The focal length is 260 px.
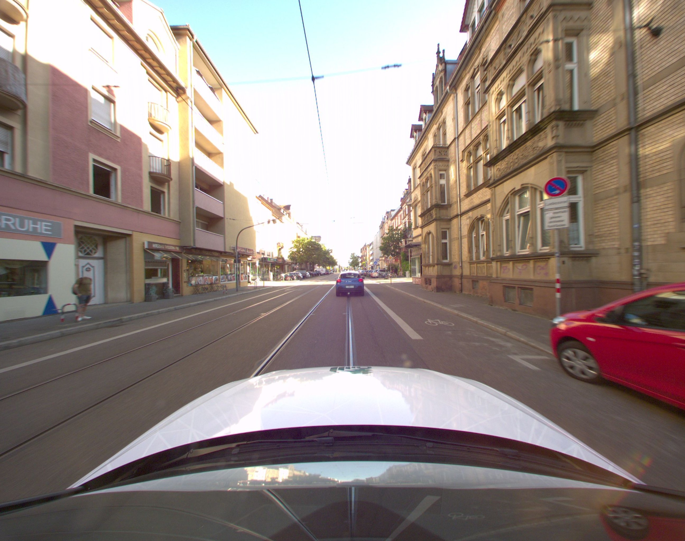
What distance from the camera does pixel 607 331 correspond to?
10.3 ft

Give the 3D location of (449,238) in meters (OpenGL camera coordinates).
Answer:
(6.55, 1.96, -16.45)

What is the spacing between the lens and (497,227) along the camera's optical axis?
968 cm

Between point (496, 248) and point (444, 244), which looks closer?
point (496, 248)

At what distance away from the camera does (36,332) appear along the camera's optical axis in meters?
7.10

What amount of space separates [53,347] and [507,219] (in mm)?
13813

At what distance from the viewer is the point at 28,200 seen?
8971 mm

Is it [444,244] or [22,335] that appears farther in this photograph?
[444,244]

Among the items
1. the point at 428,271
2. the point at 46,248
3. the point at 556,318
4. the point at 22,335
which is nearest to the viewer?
the point at 556,318

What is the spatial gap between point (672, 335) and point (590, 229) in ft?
19.0

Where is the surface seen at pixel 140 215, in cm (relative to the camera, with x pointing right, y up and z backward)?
(-1118, 284, -1389)

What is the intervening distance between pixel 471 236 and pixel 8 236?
62.1ft

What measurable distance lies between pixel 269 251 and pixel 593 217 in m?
55.4

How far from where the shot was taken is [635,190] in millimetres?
5957

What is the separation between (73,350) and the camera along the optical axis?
5424 mm

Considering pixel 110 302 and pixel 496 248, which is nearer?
pixel 496 248

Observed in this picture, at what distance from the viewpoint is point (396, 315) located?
8.51 m

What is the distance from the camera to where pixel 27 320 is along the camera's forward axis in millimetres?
8875

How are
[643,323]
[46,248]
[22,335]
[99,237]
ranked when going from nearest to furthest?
1. [643,323]
2. [22,335]
3. [46,248]
4. [99,237]

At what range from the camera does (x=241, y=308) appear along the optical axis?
435 inches

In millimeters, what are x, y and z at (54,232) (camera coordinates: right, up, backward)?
(-11159, 1376, -9763)

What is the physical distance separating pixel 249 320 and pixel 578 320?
8047 mm

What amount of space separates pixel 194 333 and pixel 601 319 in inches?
312
